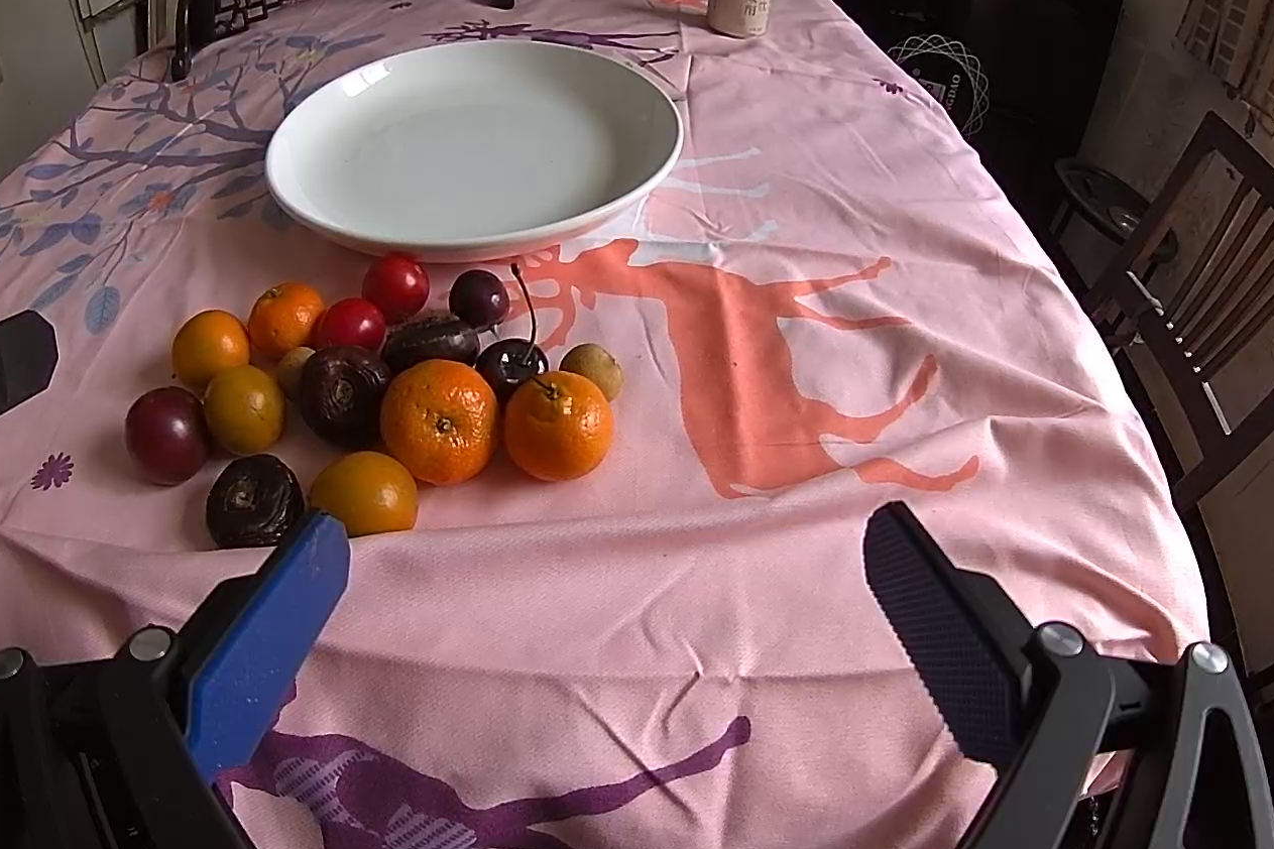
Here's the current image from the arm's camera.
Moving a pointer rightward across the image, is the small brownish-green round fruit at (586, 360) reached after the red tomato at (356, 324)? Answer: yes
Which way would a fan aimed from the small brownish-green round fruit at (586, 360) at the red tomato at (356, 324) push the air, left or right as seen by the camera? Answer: left
